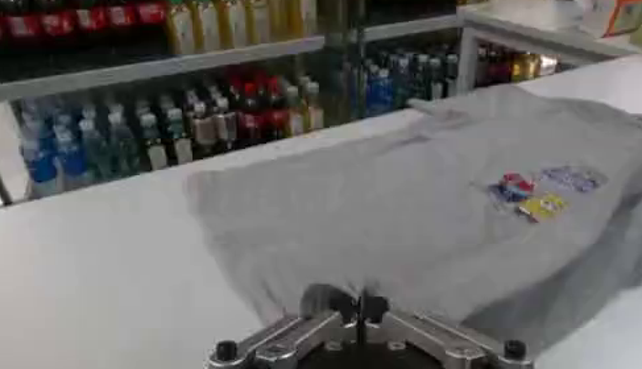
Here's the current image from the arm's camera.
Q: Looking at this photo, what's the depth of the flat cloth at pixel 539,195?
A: 43.6 centimetres.
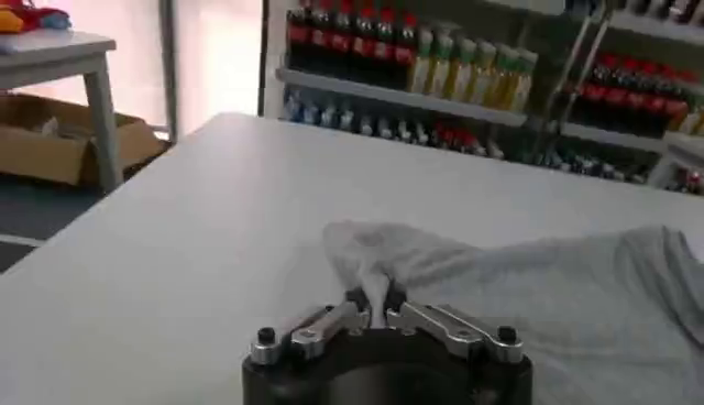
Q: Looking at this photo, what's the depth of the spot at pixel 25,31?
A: 78.9 centimetres.
